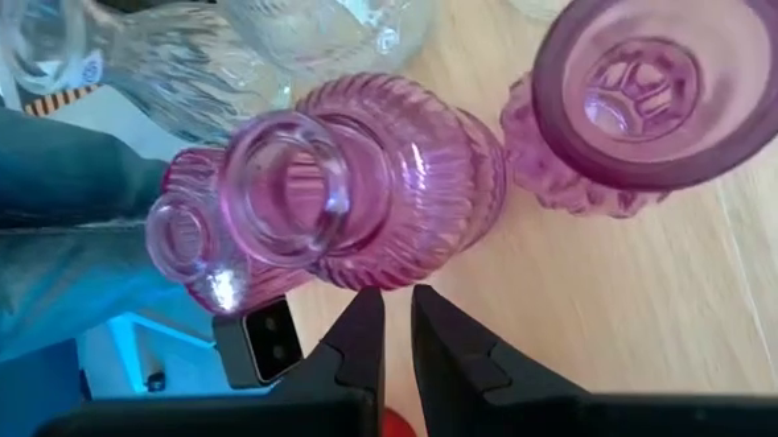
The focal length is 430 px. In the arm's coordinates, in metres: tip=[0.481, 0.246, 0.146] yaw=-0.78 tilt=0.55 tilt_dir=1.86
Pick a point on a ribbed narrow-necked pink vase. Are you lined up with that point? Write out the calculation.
Ribbed narrow-necked pink vase: pixel (369, 185)
Going straight down, the gripper lands at: (475, 258)
Gap right in the picture ≈ -0.004 m
Gap up in the picture ≈ 0.031 m
Picture right, in the arm's axes = (cos(yaw), sin(yaw)) = (cos(-0.78), sin(-0.78)) = (0.711, -0.703)
Picture up, in the arm's axes = (-sin(yaw), cos(yaw)) = (0.703, 0.711)
Move = gap right × picture right + gap up × picture up = -0.004 × (0.711, -0.703) + 0.031 × (0.703, 0.711) = (0.019, 0.025) m
New position = tip + move = (0.481, 0.246) + (0.019, 0.025) = (0.500, 0.271) m
Distance to move = √(0.019² + 0.025²) = 0.031 m
Lined up (within 0.02 m)? 0.031 ≥ 0.02, so no
